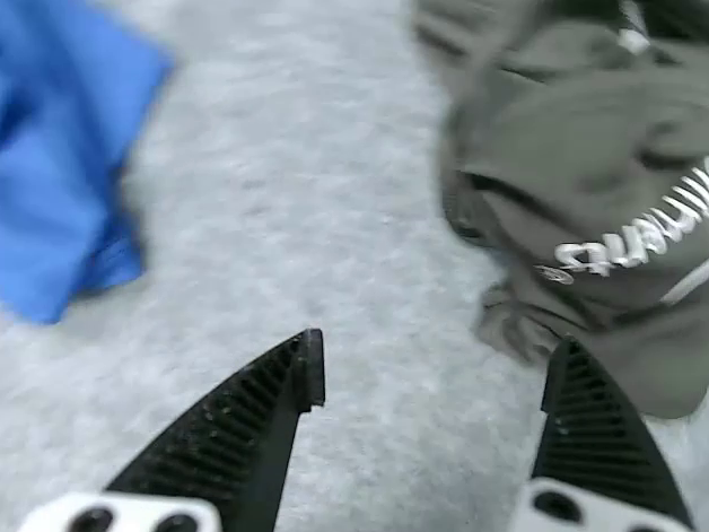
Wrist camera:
point (490, 41) distance from point (308, 506) (cm) = 27.4
point (148, 366) or point (45, 249) farther away = point (148, 366)
distant one of point (308, 506), point (47, 125) = point (308, 506)
range to point (349, 41) (cm) = 26.7
depth reading for point (355, 348) (cm) = 28.6
